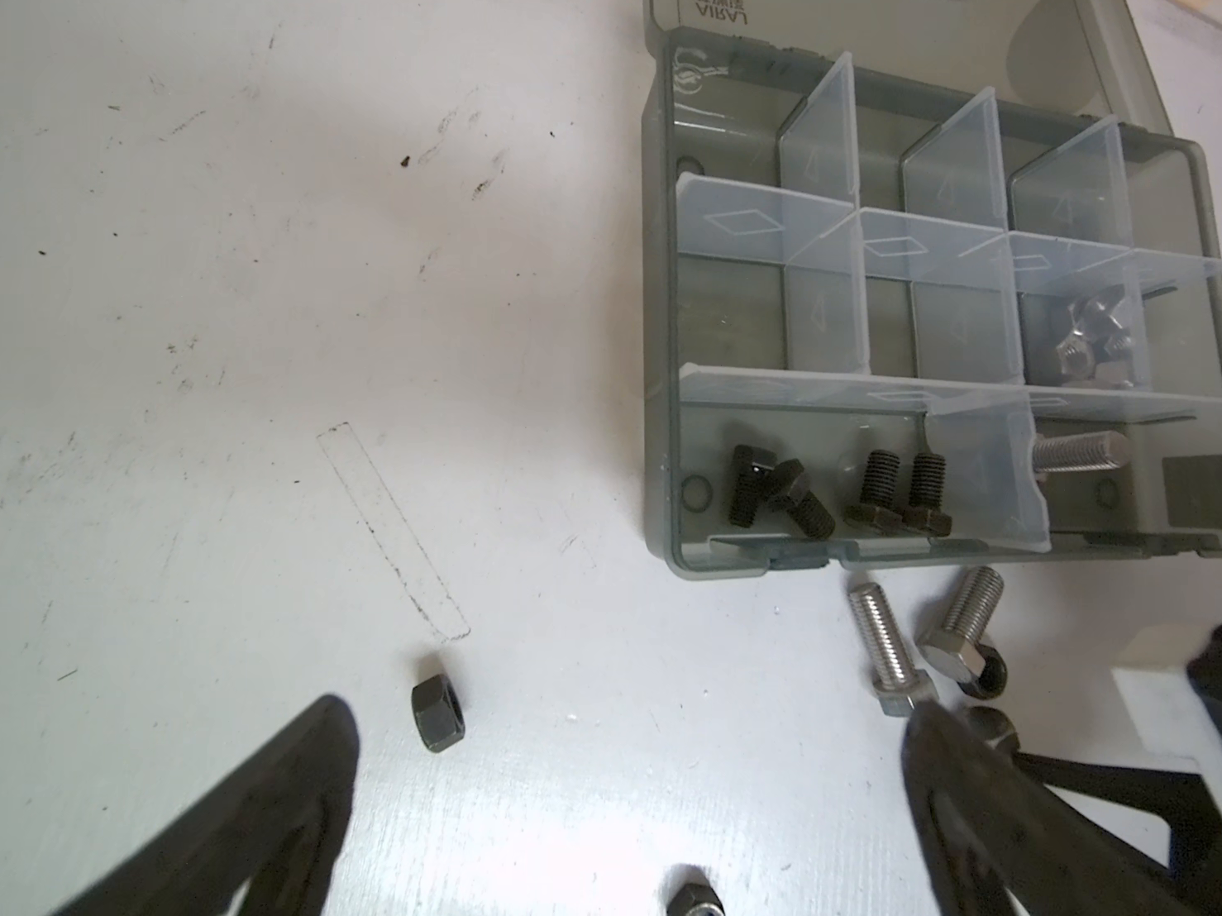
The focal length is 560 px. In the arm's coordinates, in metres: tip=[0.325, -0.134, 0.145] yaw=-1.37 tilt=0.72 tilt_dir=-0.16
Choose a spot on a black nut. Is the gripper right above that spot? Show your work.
Black nut: pixel (436, 711)
Spot straight below the gripper: (530, 620)
Gap right in the image ≈ -0.033 m
Gap up in the image ≈ -0.024 m
Image right, in the arm's axes = (cos(yaw), sin(yaw)) = (cos(-1.37), sin(-1.37)) = (0.199, -0.980)
Image up, in the arm's axes = (-sin(yaw), cos(yaw)) = (0.980, 0.199)
Move = gap right * image right + gap up * image up = -0.033 * (0.199, -0.980) + (-0.024) * (0.980, 0.199) = (-0.030, 0.028) m
Target = tip + move = (0.325, -0.134) + (-0.030, 0.028) = (0.295, -0.106) m
Distance to move = sqrt((-0.030)^2 + 0.028^2) = 0.041 m
Lined up (within 0.02 m)? 0.041 >= 0.02, so no
